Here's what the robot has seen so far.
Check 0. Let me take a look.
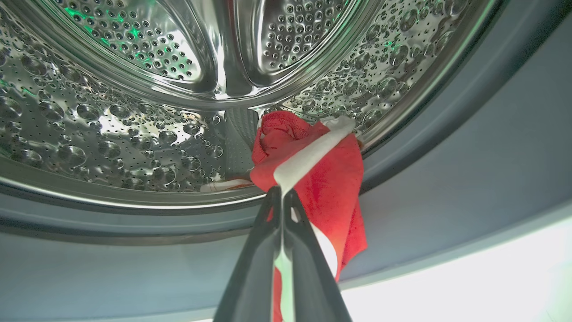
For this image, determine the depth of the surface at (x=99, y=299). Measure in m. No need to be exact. It's roughly 0.13 metres from the lens.
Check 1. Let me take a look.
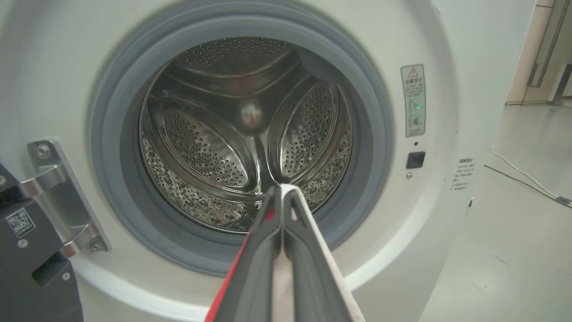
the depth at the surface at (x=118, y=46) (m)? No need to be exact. Roughly 0.17 metres.
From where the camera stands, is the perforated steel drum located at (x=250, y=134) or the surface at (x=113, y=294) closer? It's the surface at (x=113, y=294).
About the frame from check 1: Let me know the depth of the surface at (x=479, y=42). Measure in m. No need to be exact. 0.20 metres or so.
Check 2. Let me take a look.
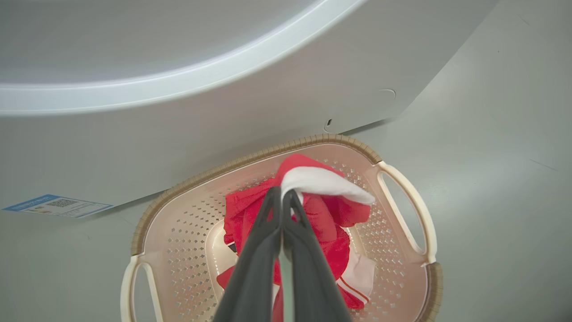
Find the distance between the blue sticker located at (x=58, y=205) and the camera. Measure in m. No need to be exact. 0.27 metres or so.
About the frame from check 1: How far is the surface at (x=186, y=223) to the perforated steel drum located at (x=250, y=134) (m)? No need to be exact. roughly 0.28 metres
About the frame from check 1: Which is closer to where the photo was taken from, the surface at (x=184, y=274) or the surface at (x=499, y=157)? The surface at (x=184, y=274) is closest.
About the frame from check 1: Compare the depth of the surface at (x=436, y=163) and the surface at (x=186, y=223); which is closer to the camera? The surface at (x=436, y=163) is the nearer one.
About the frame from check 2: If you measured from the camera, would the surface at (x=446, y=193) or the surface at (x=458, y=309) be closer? The surface at (x=458, y=309), I think.
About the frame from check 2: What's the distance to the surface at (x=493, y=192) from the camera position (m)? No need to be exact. Its depth is about 0.37 metres.
